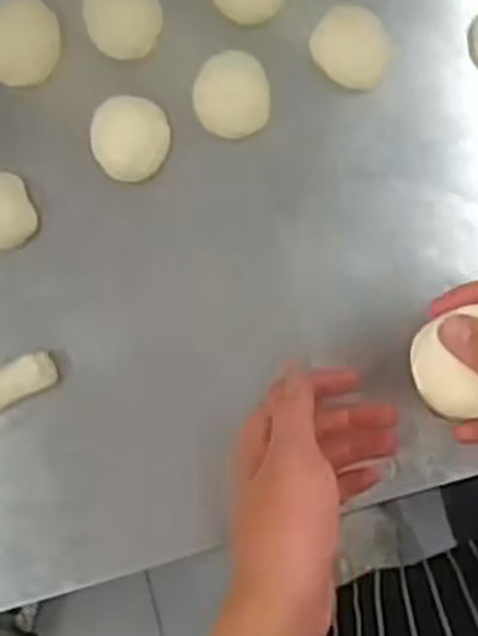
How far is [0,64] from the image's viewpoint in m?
0.646

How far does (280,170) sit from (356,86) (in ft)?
0.237

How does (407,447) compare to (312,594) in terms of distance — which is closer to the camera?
(312,594)

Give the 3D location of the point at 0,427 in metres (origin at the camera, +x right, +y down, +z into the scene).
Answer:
(-0.158, 0.074, 0.665)

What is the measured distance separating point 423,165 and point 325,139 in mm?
67

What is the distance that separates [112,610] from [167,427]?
0.942 meters

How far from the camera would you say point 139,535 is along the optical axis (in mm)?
672

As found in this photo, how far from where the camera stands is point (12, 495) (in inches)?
26.56

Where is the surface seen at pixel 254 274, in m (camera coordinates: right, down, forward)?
(0.011, -0.028, 0.645)

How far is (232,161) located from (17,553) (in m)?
0.304

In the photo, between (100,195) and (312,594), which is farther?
(100,195)

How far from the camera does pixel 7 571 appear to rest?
0.681m

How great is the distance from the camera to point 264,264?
0.645 metres

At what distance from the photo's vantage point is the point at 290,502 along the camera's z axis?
45.4 cm

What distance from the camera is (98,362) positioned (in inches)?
25.70

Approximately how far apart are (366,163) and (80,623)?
1.049m

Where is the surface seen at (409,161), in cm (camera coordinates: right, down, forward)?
(11.2, -10.3, 64.2)

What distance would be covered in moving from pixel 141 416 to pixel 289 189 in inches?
7.08

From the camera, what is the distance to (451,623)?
0.708 metres

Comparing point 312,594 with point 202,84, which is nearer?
point 312,594

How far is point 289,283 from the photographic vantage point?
2.114ft
